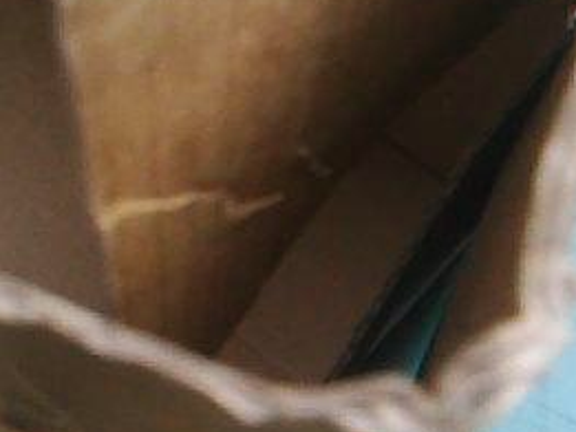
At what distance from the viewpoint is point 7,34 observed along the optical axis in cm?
27.0

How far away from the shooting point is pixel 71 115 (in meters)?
0.26

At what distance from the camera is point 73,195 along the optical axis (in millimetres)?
256

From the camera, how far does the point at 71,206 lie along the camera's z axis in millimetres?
255

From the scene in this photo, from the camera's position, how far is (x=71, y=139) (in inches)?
10.28

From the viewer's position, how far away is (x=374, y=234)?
0.24 m
